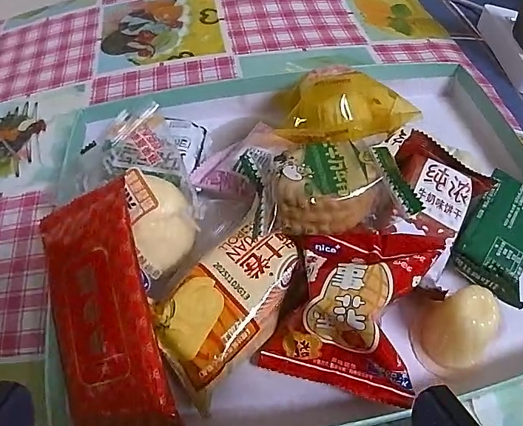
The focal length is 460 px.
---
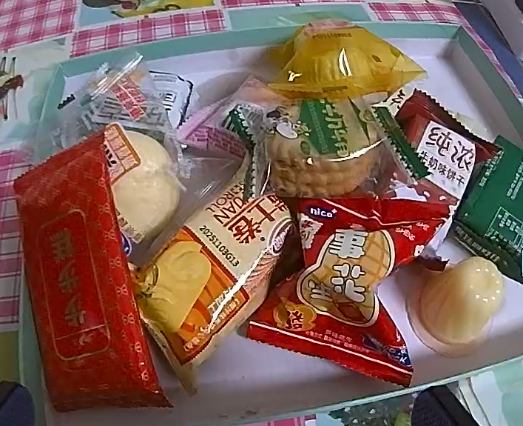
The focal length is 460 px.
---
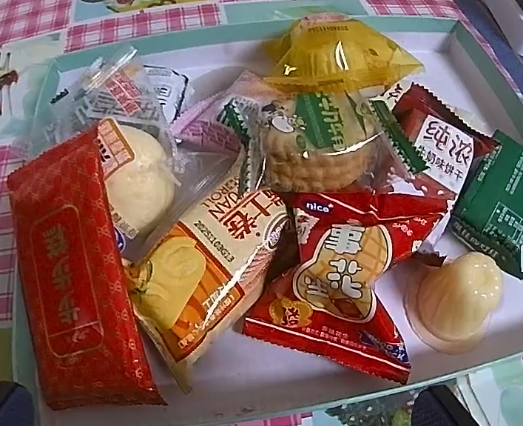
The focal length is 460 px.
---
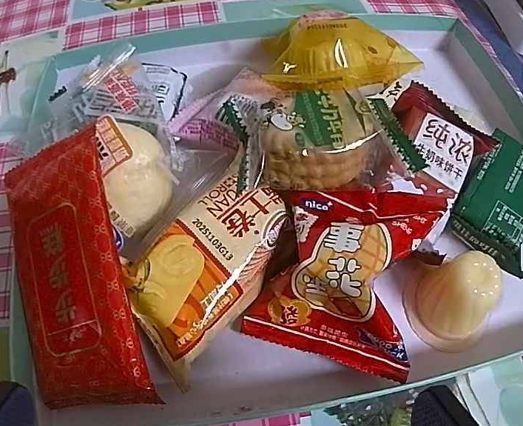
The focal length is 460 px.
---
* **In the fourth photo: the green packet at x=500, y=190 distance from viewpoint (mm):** 214
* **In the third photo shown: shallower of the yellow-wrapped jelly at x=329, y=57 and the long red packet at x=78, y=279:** long red packet
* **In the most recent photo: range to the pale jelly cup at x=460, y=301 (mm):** 181
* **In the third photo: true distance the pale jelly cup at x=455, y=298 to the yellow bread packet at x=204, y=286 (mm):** 107
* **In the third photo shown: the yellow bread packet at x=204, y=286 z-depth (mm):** 174
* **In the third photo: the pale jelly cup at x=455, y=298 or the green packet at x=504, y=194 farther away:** green packet
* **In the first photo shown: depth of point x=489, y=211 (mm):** 234
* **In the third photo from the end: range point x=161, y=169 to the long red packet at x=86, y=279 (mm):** 59
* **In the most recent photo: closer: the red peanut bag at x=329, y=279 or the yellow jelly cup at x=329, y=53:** red peanut bag
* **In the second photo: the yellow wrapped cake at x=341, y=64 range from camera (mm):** 214
